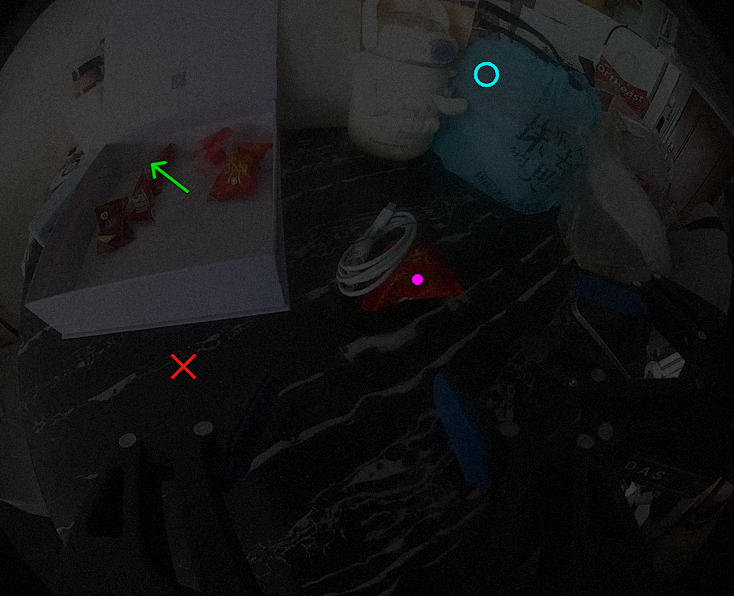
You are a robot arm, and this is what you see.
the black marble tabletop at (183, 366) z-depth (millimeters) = 158
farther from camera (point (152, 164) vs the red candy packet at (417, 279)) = point (152, 164)
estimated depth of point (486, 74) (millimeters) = 178
